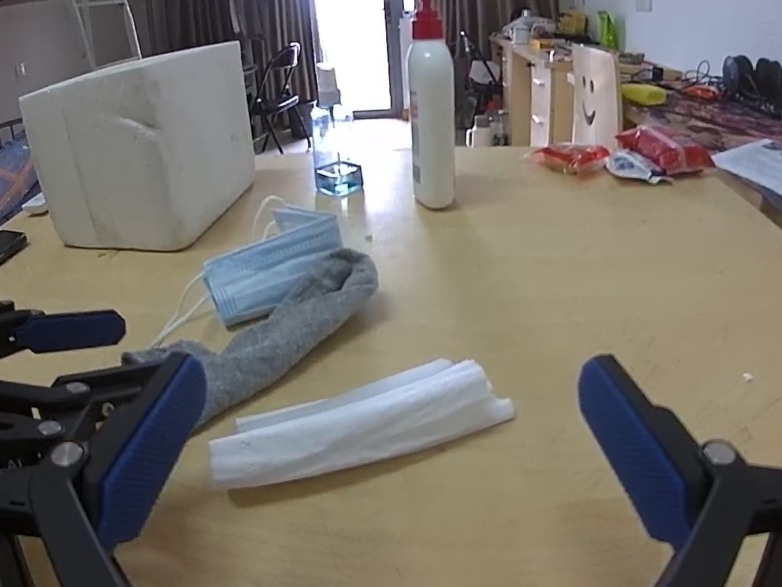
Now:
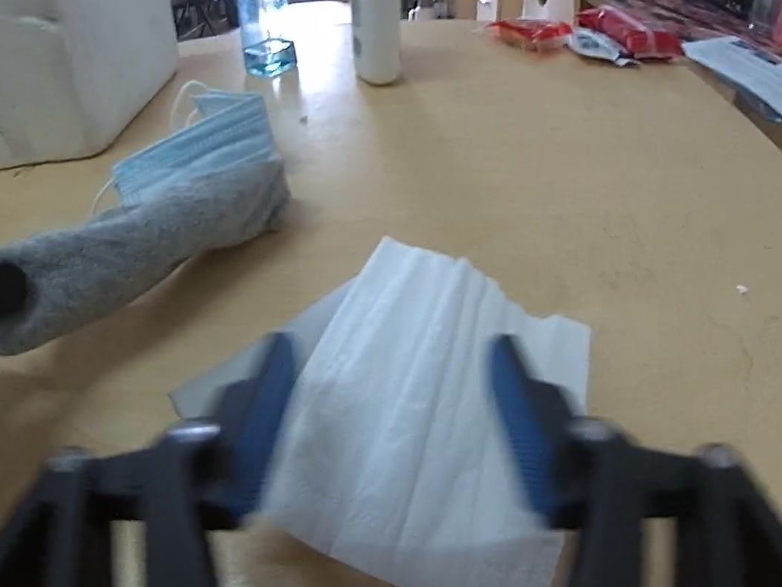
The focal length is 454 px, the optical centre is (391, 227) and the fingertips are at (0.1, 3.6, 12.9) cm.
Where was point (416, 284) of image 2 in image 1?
[459, 382]
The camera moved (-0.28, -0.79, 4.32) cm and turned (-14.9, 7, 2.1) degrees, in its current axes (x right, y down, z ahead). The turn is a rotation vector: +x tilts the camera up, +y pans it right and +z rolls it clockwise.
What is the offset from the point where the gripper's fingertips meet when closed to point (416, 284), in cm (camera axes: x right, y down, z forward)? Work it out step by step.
In image 1: (459, 382)
Lens distortion: too large to triangulate
Depth by eye ≈ 17.1 cm
Right of the camera = (x − centre x) × depth / focal length = (416 − 391) × 17.1 / 454 = 0.9 cm
Down from the camera = (y − centre y) × depth / focal length = (284 − 227) × 17.1 / 454 = 2.1 cm
Offset = (right, down, depth) − fingertips = (0.9, 2.1, 17.1) − (0.1, 3.6, 12.9) = (0.8, -1.5, 4.2) cm
Would closing now pinch that exact spot? no
